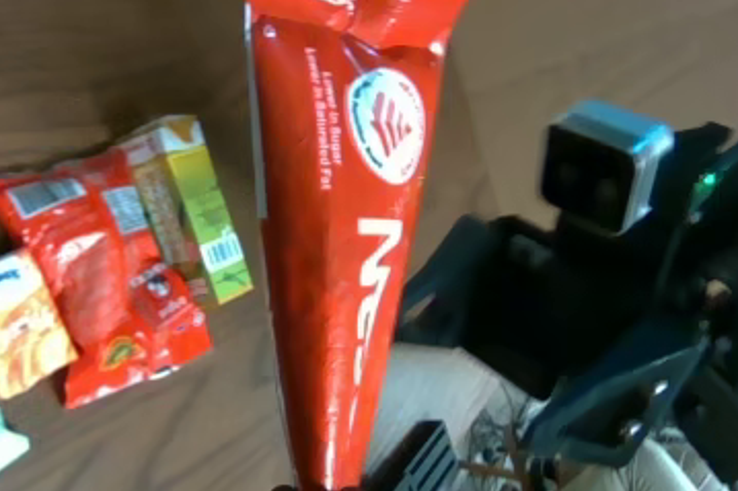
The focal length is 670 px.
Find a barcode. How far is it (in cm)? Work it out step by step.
Position in the image: (42, 194)
Endpoints: (15, 205), (76, 180)
Size in pixels = sqrt((76 - 15)^2 + (205 - 180)^2) = 66 px
Physical size: about 4.0 cm
Distance = focal length * physical size / size in pixels = 670 * 4.0 / 66 = 40.6 cm
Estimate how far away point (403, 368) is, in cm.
74.2
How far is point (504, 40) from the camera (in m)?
0.900
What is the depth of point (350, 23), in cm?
9.9
